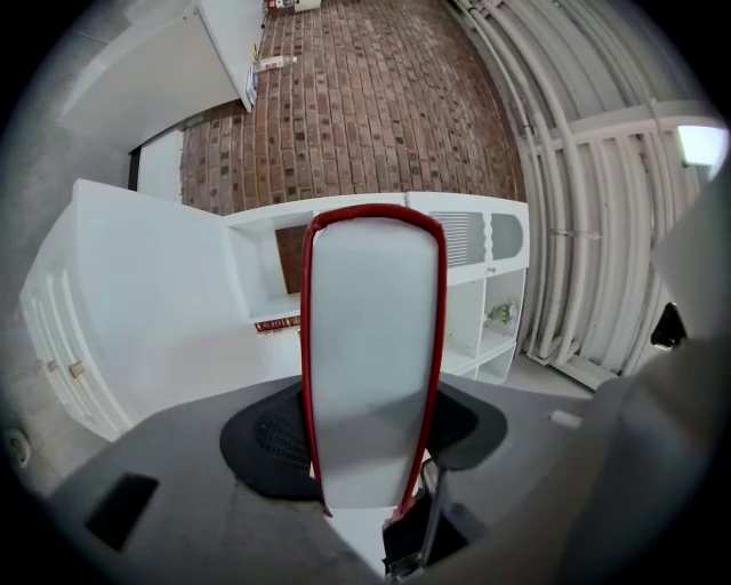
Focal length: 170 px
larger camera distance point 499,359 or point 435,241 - point 499,359
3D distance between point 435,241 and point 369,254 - 3 cm
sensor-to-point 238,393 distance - 6 cm
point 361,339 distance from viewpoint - 8 cm
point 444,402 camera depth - 7 cm
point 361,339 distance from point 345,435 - 6 cm
